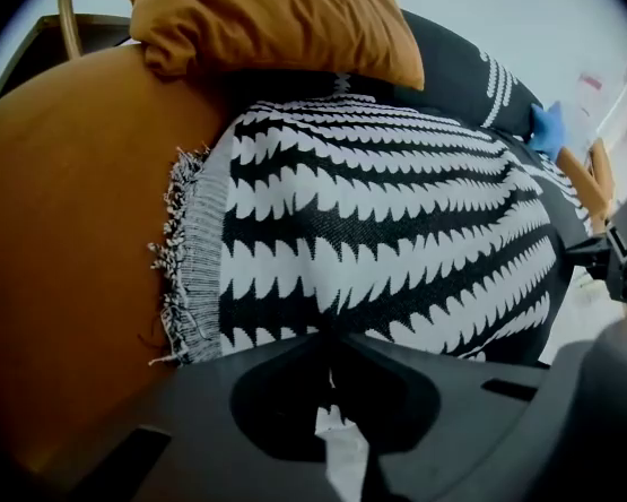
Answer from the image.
| pixel x=395, y=105 distance from viewpoint (millimetres) | 330 |
| pixel x=254, y=304 observed depth (millimetres) | 114 |
| measured depth of pixel x=268, y=118 (millimetres) | 184 |
| pixel x=207, y=184/pixel x=257, y=321 closer to camera | pixel x=257, y=321 |
| pixel x=246, y=112 depth (millimetres) | 198 |
